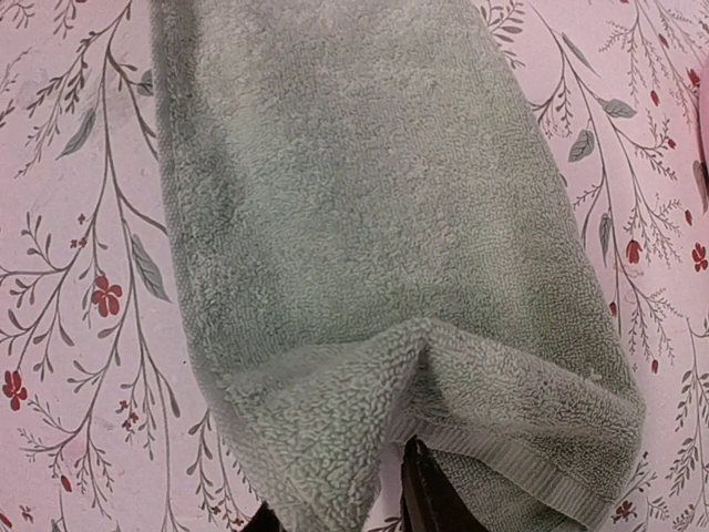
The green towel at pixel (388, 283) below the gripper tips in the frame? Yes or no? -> No.
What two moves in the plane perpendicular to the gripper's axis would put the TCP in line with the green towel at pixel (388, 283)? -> Go 1 centimetre to the right and 3 centimetres up.
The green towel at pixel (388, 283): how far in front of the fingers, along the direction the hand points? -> 5 centimetres more.
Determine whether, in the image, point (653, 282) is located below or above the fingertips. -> In the image, point (653, 282) is above the fingertips.
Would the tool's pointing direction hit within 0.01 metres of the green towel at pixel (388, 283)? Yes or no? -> no
